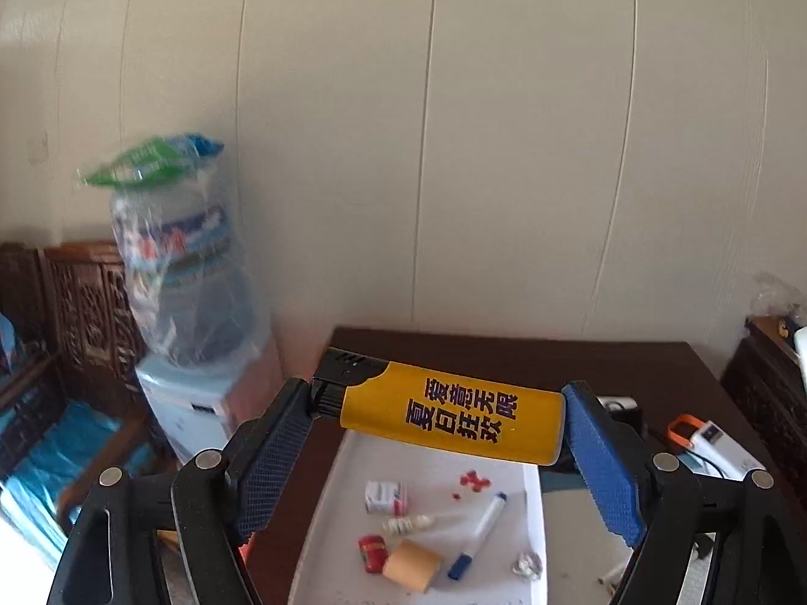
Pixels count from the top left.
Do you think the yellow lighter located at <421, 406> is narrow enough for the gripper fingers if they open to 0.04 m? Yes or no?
yes

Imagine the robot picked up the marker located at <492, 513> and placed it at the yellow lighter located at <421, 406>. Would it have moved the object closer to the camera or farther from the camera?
closer

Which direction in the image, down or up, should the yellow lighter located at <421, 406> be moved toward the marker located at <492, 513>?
down

